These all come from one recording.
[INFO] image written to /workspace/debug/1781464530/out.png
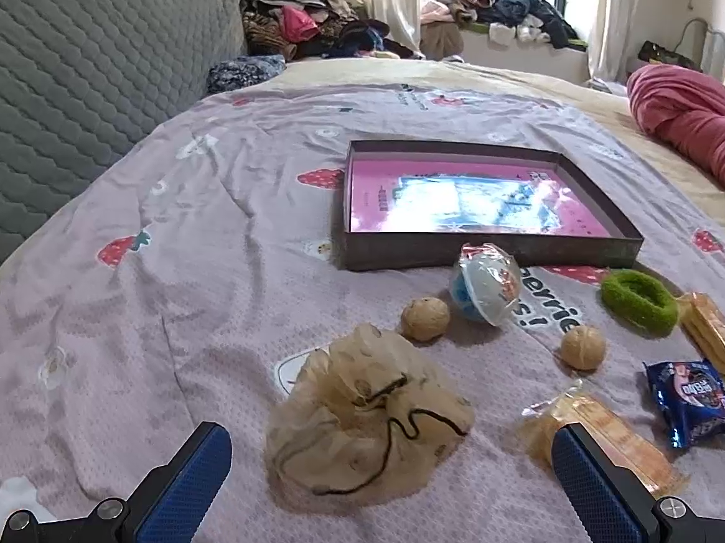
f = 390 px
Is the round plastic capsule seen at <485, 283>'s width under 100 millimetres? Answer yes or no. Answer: Yes.
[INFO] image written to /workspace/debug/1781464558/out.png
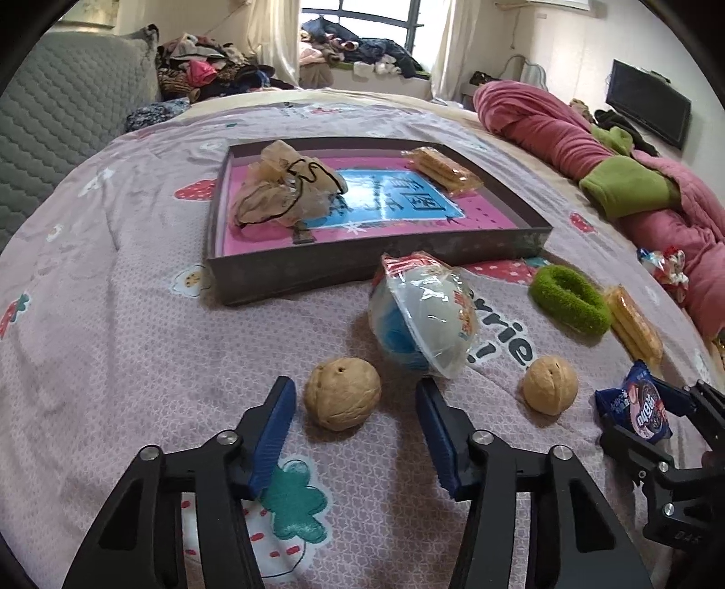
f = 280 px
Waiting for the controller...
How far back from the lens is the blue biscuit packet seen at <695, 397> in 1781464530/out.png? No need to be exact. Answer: That's 187 millimetres.
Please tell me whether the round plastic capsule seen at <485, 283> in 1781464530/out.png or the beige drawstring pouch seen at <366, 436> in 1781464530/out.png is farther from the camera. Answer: Probably the round plastic capsule.
